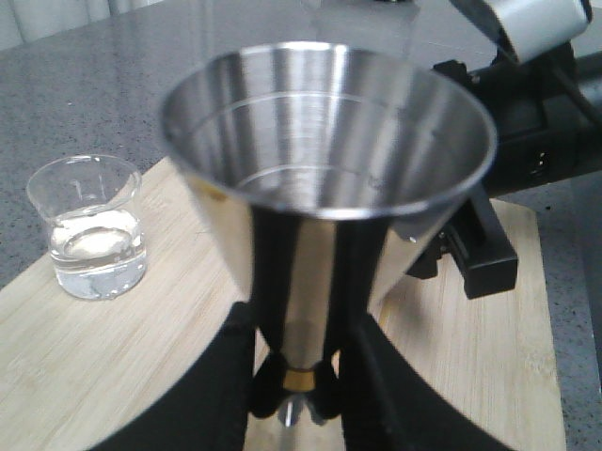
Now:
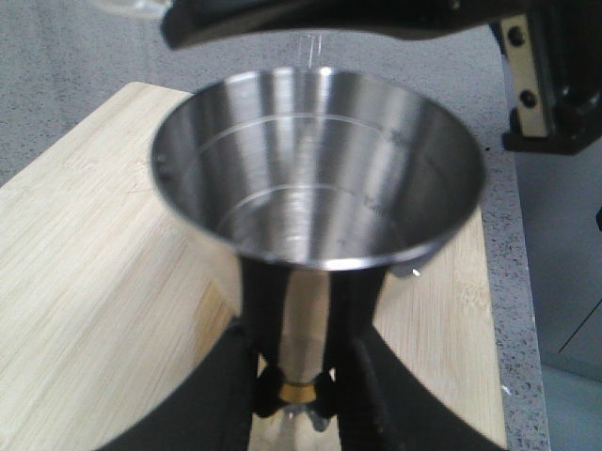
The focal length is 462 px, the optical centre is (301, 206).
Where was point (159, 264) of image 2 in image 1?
[226, 305]
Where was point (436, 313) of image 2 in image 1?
[500, 378]
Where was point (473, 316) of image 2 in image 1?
[539, 384]
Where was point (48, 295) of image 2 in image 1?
[125, 328]
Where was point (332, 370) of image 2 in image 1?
on the gripper
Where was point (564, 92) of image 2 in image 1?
moved
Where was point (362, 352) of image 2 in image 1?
on the gripper
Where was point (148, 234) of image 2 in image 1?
[216, 275]
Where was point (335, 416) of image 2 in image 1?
on the gripper
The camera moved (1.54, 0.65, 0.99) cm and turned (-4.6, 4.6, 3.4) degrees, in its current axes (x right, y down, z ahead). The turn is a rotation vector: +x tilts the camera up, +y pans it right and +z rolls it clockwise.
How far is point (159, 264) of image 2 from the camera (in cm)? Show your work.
Same point in image 1: (226, 305)
Lens distortion: small
Without the rotation = (226, 305) rotated by (4.6, -4.6, -3.4) degrees = (194, 273)
Parallax in x = 194 - 159 = 35 px
Pixels from centre = 194 - 301 = -107 px
Depth = (focal length * move right - pixels from centre * move ahead) / parallax = (462 * 1.54 - (-107) * 0.99) / 35 = (711.48 - (-105.93)) / 35 = 817.41 / 35 = 23.4 cm
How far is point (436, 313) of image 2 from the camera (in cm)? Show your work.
Same point in image 1: (500, 378)
Lens distortion: small
Without the rotation = (500, 378) rotated by (4.6, -4.6, -3.4) degrees = (461, 322)
Parallax in x = 461 - 436 = 25 px
Pixels from centre = 461 - 301 = 160 px
Depth = (focal length * move right - pixels from centre * move ahead) / parallax = (462 * 1.54 - 160 * 0.99) / 25 = (711.48 - 158.4) / 25 = 553.08 / 25 = 22.1 cm
